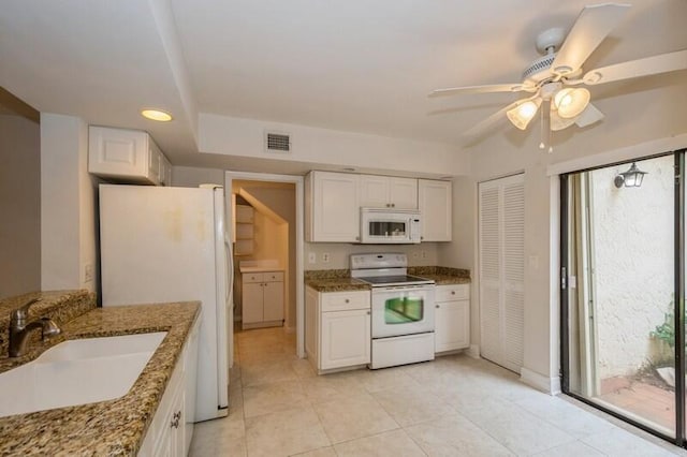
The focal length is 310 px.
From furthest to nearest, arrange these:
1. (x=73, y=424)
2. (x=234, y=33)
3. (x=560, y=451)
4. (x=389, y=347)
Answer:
(x=389, y=347) > (x=560, y=451) > (x=234, y=33) > (x=73, y=424)

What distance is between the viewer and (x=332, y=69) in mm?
2006

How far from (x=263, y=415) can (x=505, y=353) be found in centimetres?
245

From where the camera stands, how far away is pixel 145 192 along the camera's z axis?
215cm

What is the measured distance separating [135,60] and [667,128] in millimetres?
3050

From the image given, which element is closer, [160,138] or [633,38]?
[633,38]

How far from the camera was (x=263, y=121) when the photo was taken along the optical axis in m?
2.80

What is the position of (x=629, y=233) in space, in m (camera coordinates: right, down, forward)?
(2.13, 0.04, 2.30)

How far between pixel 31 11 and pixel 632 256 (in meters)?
3.55

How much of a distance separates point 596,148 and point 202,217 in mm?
3036

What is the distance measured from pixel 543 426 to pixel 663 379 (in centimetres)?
86

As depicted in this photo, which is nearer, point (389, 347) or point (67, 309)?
point (67, 309)

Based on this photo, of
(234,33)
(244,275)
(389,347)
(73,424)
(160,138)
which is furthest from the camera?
(244,275)

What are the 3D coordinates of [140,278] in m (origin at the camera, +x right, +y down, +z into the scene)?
(-1.41, 0.35, 2.13)

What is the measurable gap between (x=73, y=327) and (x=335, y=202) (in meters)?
2.33

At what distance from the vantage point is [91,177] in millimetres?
2133

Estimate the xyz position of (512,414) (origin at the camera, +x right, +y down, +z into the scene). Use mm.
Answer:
(1300, 1432, 2371)

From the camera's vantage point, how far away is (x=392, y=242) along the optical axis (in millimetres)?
3559

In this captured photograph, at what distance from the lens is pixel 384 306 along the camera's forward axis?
3.20 m

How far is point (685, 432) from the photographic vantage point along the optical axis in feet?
6.47

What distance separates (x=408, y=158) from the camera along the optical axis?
11.1ft

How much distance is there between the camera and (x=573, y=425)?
2.23 m

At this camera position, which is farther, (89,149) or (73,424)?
(89,149)
